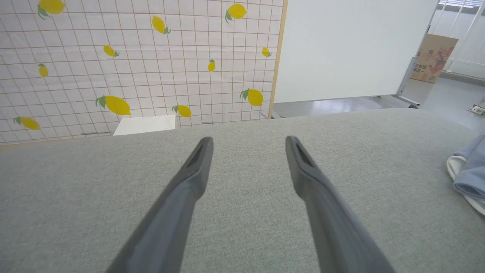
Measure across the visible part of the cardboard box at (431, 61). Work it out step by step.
True size ≈ 51.1 cm
Endpoints: (423, 80), (442, 36)
Size in the image = √((442 − 423)² + (80 − 36)²) = 48 px
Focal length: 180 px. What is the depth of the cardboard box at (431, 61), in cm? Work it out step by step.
Depth = focal length × true size ÷ size in the image = 180 × 51.1 ÷ 48 = 191.6 cm
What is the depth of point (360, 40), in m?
1.10
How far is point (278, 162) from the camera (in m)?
0.27
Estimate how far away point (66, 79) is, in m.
0.66
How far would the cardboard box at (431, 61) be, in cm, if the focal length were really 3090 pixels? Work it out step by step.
Depth = focal length × true size ÷ size in the image = 3090 × 51.1 ÷ 48 = 3289.6 cm
